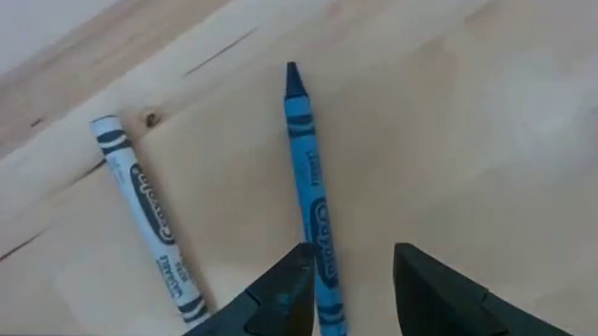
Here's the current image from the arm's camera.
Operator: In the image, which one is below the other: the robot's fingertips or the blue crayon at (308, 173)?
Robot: The robot's fingertips.
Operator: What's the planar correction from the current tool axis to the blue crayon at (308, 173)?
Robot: Left 1.4 cm, up 2.1 cm.
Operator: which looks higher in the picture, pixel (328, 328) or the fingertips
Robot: The fingertips.
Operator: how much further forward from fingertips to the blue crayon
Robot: 1.7 cm.
